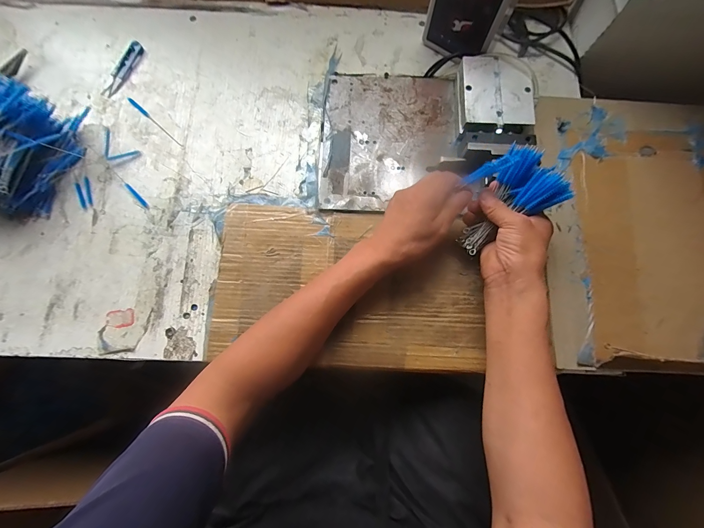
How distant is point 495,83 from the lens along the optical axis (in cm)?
42.8

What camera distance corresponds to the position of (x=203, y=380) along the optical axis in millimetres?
314

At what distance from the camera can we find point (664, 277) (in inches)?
16.32

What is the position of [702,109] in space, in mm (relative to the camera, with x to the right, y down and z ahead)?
(564, -249, 483)

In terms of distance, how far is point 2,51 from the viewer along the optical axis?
498mm

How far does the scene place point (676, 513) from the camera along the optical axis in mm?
596

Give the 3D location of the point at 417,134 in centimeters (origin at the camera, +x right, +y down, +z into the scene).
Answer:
(9.9, -19.7, 45.7)

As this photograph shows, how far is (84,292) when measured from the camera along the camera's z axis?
41.3 cm

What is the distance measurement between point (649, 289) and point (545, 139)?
0.254 metres

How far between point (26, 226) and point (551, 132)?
78.9 centimetres

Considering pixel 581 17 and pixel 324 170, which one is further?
pixel 581 17

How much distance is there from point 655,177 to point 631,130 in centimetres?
8.1

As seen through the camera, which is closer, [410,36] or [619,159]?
[619,159]

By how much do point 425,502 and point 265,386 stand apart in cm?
29.8

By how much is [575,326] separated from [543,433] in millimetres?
179

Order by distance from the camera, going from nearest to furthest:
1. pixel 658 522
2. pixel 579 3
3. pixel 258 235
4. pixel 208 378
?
pixel 208 378
pixel 258 235
pixel 579 3
pixel 658 522

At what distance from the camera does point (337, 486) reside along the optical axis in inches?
16.07

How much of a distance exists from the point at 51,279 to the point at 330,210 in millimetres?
398

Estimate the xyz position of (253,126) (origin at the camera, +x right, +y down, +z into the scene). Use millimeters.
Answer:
(-155, -217, 474)

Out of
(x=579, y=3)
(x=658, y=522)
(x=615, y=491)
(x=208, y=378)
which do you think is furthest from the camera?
(x=615, y=491)

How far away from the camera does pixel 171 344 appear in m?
0.401

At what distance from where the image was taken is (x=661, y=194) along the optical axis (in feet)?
1.464

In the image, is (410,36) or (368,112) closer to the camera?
(368,112)
